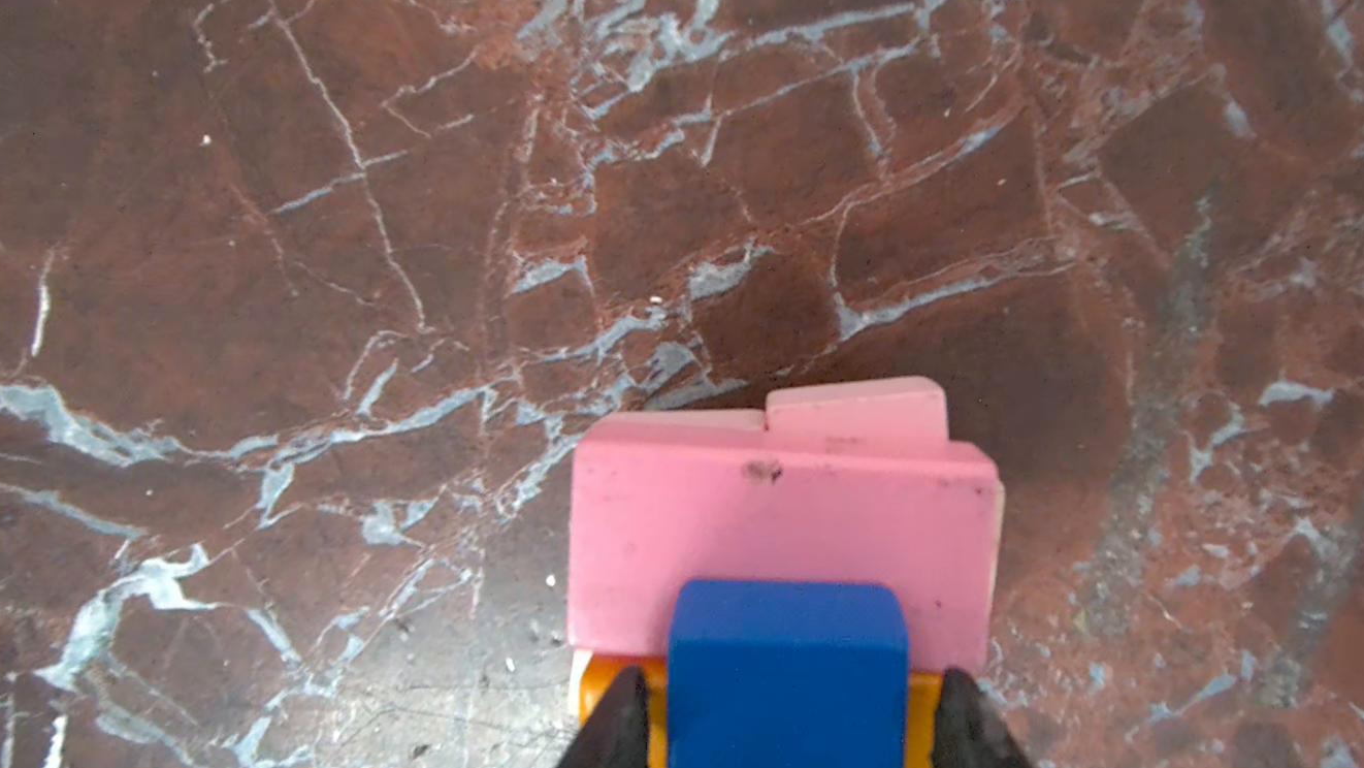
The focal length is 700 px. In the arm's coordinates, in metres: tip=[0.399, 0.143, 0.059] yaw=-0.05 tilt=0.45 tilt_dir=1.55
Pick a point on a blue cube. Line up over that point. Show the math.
Blue cube: pixel (784, 728)
Where the gripper would land: (776, 701)
Offset right in the picture ≈ 0.001 m
Offset up in the picture ≈ 0.002 m
Picture right, in the arm's axes = (cos(yaw), sin(yaw)) = (cos(-0.05), sin(-0.05)) = (0.999, -0.050)
Picture up, in the arm's axes = (-sin(yaw), cos(yaw)) = (0.050, 0.999)
Move = offset right · picture right + offset up · picture up = 0.001 · (0.999, -0.050) + 0.002 · (0.050, 0.999) = (0.001, 0.002) m
Target = tip + move = (0.399, 0.143) + (0.001, 0.002) = (0.400, 0.145) m
Distance to move = √(0.001² + 0.002²) = 0.002 m
Lined up before the move (within 0.02 m)? 0.002 < 0.02, so yes
